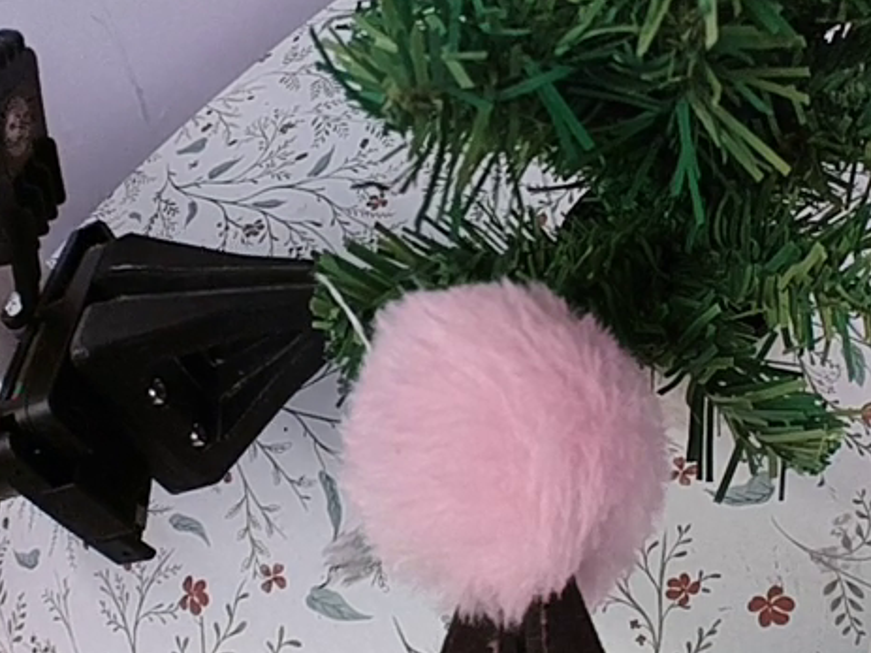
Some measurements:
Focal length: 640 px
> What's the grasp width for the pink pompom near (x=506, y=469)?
1.8 in.
